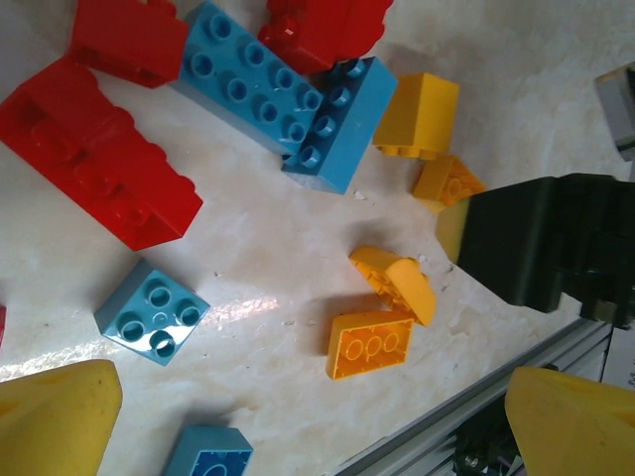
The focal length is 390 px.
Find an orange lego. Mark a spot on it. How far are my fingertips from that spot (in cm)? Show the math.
Where the fingertips would meet: at (314, 383), depth ≈ 9.4 cm
Orange lego: at (369, 341), depth ≈ 23.7 cm
Ahead = object depth - fingertip depth = 23.7 - 9.4 = 14.3 cm
Right of the fingertips ≈ 3.5 cm
Down from the fingertips ≈ 2.7 cm
Straight-line distance = √(ahead² + right² + down²) = √(14.3² + 3.5² + 2.7²) = 15.0 cm
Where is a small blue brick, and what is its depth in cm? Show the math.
Location: (360, 89)
Edges: (309, 186), (373, 57)
Span in pixels = √((373 - 309)² + (186 - 57)²) = 144 px
True span ≈ 6.6 cm
Depth = focal length · true span / span in pixels = 390 · 6.6 / 144 = 17.9 cm
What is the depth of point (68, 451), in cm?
7.6
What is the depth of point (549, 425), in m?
0.08
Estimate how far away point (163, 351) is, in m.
0.16
